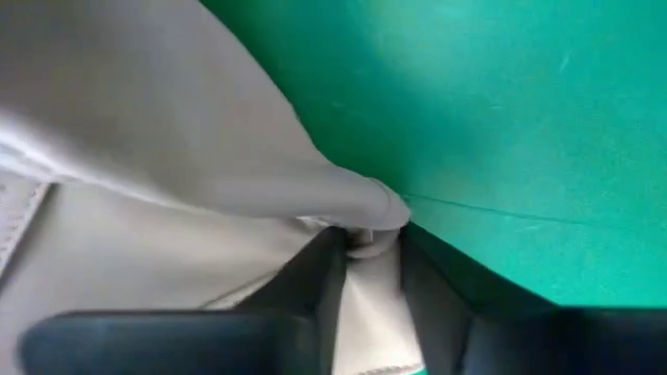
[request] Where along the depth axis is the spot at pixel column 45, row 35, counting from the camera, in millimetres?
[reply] 83
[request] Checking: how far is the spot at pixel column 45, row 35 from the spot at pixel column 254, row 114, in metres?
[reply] 0.053
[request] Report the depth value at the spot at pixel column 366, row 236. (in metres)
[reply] 0.100
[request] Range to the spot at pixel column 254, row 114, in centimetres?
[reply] 9.6
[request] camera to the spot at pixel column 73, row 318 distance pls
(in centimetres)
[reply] 3.5
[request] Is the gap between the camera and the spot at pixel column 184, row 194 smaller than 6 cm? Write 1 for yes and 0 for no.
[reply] 0
